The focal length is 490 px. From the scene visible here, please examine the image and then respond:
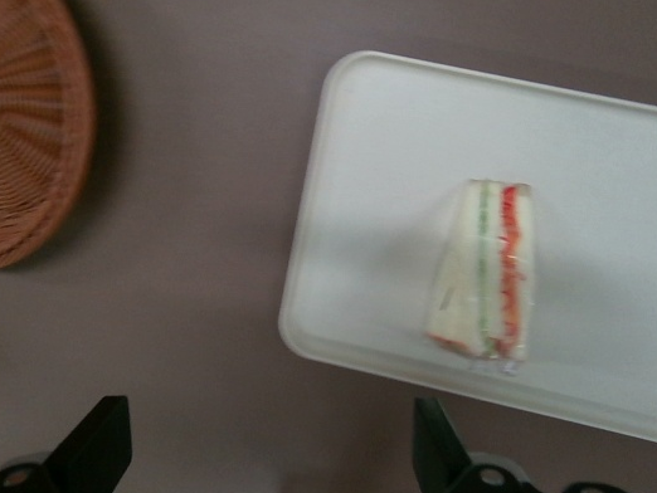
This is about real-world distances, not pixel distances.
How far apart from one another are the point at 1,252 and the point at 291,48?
29.7 centimetres

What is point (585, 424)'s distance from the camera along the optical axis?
43.8cm

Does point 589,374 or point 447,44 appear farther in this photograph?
point 589,374

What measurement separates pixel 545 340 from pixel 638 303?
7.8cm

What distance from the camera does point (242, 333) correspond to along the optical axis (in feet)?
1.497

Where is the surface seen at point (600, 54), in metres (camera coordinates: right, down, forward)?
(0.203, -0.143, 0.369)

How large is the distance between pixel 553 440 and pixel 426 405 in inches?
14.87

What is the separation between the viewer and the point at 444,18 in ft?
1.229

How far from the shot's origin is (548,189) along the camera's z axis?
39.4 centimetres

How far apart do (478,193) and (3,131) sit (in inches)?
16.25

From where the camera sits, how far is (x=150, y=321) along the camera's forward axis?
18.25 inches

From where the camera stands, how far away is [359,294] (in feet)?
1.416

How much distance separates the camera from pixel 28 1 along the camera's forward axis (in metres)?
0.384

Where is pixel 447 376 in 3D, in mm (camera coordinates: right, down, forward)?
(106, 117, 441)

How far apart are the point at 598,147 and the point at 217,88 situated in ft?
1.010

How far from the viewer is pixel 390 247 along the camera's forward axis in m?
0.419

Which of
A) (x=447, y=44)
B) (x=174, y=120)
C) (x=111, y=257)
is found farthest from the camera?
(x=111, y=257)

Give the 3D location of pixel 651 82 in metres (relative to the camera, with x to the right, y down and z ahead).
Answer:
(0.240, -0.122, 0.370)

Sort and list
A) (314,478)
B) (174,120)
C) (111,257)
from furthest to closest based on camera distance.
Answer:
(314,478)
(111,257)
(174,120)

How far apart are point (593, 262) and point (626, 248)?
0.086 ft

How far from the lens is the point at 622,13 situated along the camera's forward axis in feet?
1.185

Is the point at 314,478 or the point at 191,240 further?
the point at 314,478

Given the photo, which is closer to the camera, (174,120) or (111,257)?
(174,120)
